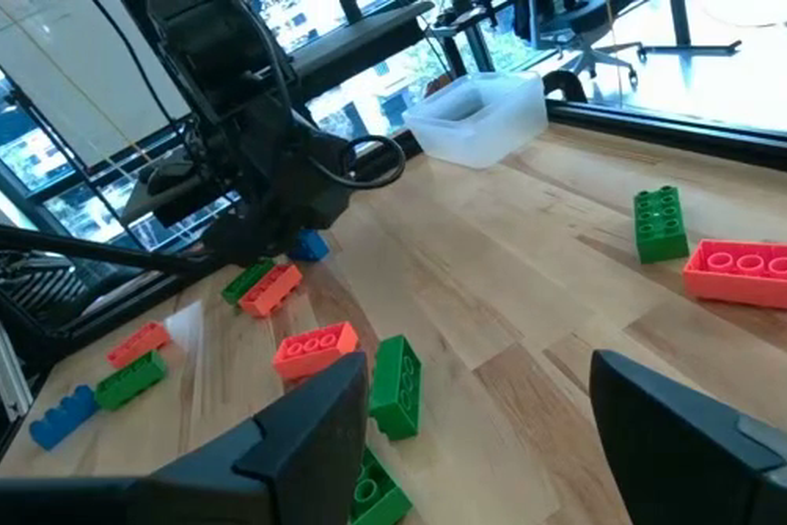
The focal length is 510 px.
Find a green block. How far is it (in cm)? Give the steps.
Pixel: (663, 244)
Edges: (637, 229), (681, 221)
Span in the image = √((681 − 637)² + (229 − 221)²) = 45 px
Actual span ≈ 2.9 cm
Depth = focal length × actual span ÷ span in the image = 510 × 2.9 ÷ 45 = 32.9 cm
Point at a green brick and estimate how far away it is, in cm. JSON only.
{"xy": [142, 374], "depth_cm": 51.4}
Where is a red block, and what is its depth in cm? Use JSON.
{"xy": [150, 338], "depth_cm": 57.5}
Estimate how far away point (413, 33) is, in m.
1.12
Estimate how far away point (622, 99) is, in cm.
296.3
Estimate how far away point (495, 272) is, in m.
0.43
